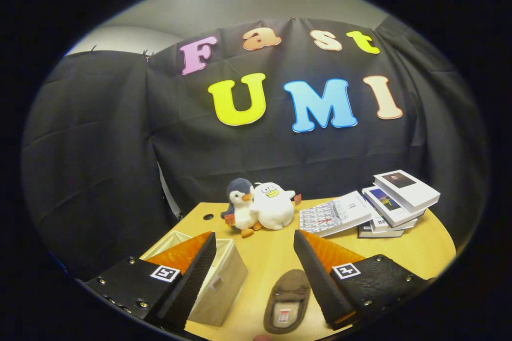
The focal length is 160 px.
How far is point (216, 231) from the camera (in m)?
0.62
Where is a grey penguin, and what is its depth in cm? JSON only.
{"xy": [239, 204], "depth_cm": 56.2}
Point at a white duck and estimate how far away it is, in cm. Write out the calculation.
Pixel: (273, 205)
Edge pixels: (252, 202), (294, 210)
Span in the image = sqrt((294 - 252)^2 + (210 - 202)^2) = 43 px
Actual span: about 16.0 cm
Depth = focal length * actual span / span in the image = 160 * 16.0 / 43 = 59.5 cm
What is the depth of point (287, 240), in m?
0.49
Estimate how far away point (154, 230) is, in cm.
85.4
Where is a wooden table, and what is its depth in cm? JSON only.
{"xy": [274, 253], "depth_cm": 45.0}
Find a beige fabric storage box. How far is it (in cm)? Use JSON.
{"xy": [221, 281], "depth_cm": 24.6}
